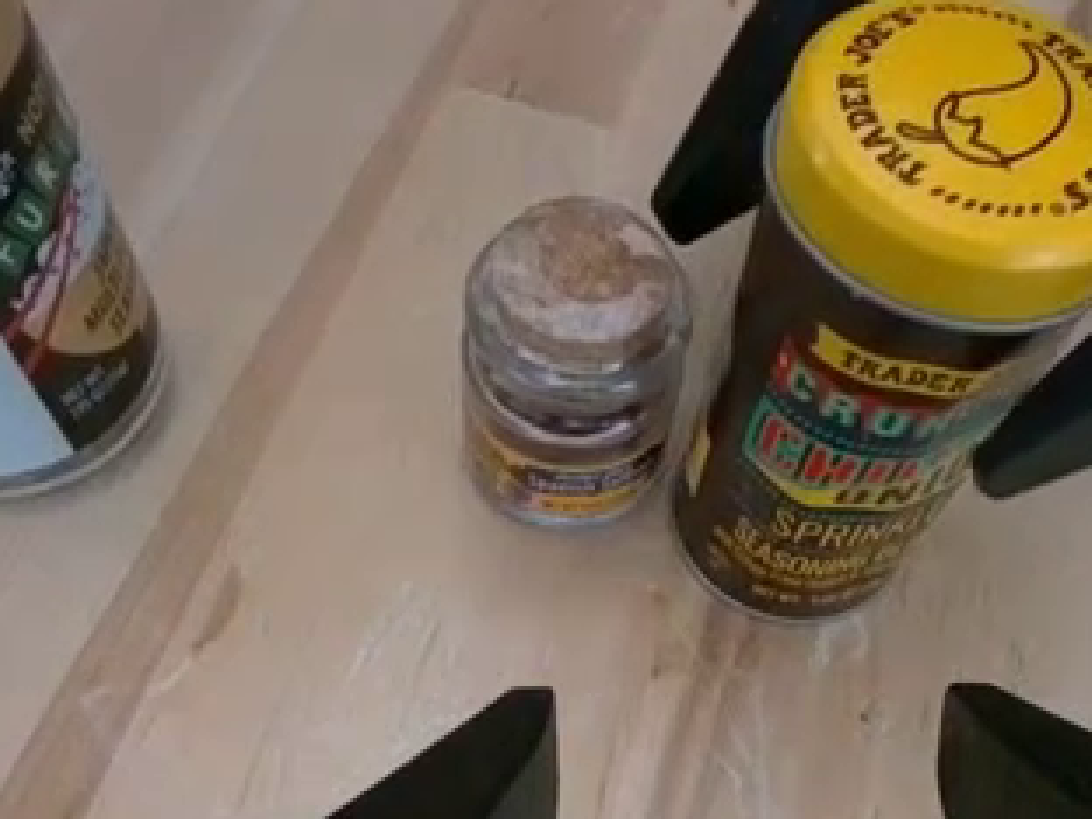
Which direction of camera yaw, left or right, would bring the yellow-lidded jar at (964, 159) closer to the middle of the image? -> Right
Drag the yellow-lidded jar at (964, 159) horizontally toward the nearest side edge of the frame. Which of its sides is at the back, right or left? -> Left
